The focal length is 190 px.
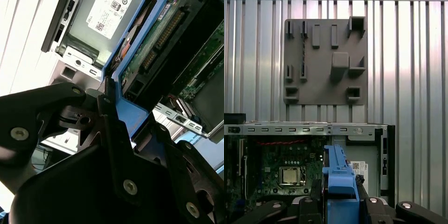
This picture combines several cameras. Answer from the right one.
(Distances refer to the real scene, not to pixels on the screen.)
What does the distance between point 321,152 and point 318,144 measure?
2.0 centimetres

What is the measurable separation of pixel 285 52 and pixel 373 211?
17.13 inches

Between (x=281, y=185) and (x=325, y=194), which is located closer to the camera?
(x=325, y=194)

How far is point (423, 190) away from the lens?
474 millimetres

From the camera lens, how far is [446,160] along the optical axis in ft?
1.566

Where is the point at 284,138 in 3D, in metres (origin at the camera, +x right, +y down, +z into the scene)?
(-0.084, 0.043, 0.299)

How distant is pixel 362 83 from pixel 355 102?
0.162 ft

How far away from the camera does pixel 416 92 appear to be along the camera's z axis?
0.480 meters

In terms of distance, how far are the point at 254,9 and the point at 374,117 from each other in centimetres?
41.7

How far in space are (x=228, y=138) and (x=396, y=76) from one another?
1.455ft

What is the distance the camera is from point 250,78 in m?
0.457

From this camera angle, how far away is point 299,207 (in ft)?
0.349

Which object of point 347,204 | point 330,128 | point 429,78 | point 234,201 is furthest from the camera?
point 429,78

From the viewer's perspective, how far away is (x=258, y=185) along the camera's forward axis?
0.432 metres

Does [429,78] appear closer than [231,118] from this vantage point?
No

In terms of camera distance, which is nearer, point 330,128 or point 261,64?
point 330,128

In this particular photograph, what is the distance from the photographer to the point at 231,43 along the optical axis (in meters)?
0.458

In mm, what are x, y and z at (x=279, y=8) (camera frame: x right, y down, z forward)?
(-146, -268, 470)

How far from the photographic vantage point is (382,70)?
1.570 feet

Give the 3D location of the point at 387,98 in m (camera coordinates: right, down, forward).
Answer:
(0.129, -0.033, 0.476)

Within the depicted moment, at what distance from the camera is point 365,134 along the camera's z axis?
0.981 ft

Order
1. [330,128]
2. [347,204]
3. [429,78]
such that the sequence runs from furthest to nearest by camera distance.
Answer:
1. [429,78]
2. [330,128]
3. [347,204]
